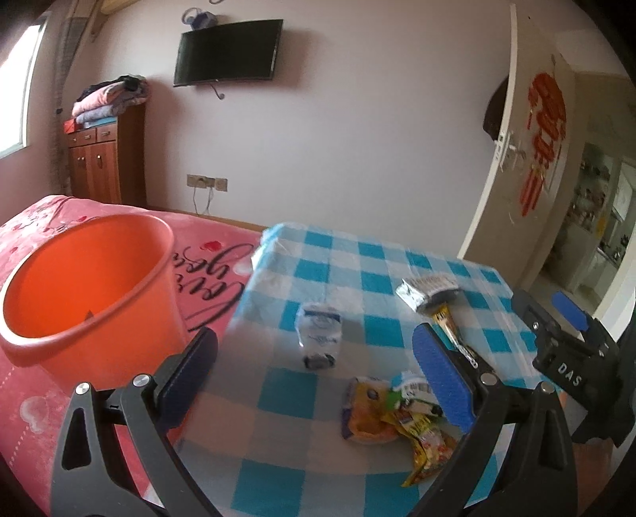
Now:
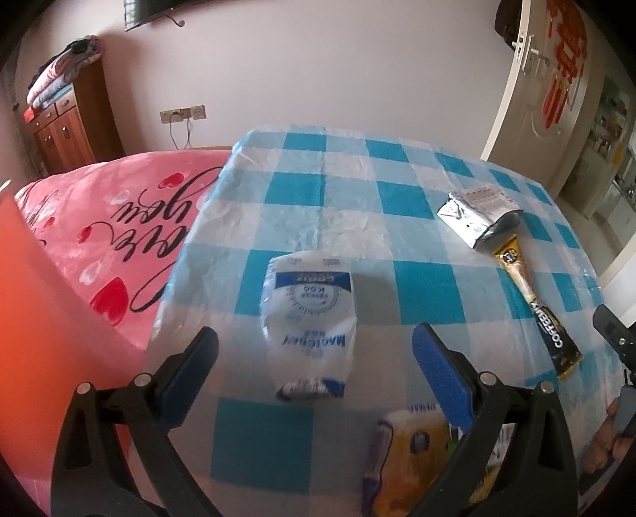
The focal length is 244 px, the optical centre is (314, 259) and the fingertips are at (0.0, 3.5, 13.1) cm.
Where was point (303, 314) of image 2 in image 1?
[317, 328]
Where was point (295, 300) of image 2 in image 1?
[313, 321]
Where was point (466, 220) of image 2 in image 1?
[412, 295]
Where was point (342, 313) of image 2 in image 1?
[336, 330]
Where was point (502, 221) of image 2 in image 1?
[437, 296]
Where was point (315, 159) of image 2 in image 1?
[324, 253]
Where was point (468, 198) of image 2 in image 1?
[416, 282]
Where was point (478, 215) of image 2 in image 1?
[420, 292]
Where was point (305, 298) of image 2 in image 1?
[318, 322]
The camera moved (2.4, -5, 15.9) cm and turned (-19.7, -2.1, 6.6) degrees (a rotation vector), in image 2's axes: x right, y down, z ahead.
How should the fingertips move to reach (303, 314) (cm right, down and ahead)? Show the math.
Match in image 1: (317, 328)
Lens distortion: small
With the camera's turn undone = (317, 328) rotated by (19.7, 2.1, -6.6) degrees = (329, 241)
Shift in y = 241 - 314 = -73 px
Pixels from centre = 241 - 259 = -18 px
Depth = (focal length × move down - pixels from centre × move ahead) / shift = (244 × (-5) - (-18) × 15.9) / (-73) = (-1220 - (-286.2)) / (-73) = -933.8 / (-73) = 12.8 cm
Right of the camera = (x - centre x) × depth / focal length = (303 - 314) × 12.8 / 244 = -0.6 cm
Down from the camera = (y - centre y) × depth / focal length = (314 - 259) × 12.8 / 244 = 2.9 cm
From the fingertips = (right, down, depth) - fingertips = (-0.6, 2.9, 12.8) - (0.0, 3.5, 13.1) = (-0.6, -0.6, -0.3) cm
Would the fingertips close on that exact spot? yes
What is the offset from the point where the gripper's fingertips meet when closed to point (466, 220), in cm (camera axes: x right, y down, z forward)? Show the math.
Match in image 1: (412, 295)
Lens distortion: too large to triangulate
Depth ≈ 19.7 cm
Right of the camera ≈ 14.4 cm
Down from the camera ≈ -3.7 cm
From the fingertips = (right, down, depth) - fingertips = (14.4, -3.7, 19.7) - (0.0, 3.5, 13.1) = (14.4, -7.2, 6.6) cm
Would the fingertips close on that exact spot? no
